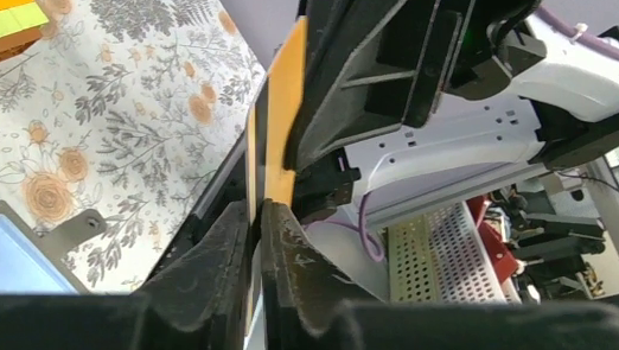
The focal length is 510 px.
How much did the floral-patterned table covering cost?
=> Can't tell from the photo.
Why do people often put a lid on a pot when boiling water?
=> A lid traps heat, so the water boils faster.
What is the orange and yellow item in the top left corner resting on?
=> It is resting on the floral-patterned surface.
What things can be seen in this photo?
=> Floral covering, black gripper, white and black robot arm parts, purple cable, perforated metal panel, orange and yellow item
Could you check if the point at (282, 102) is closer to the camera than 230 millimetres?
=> yep
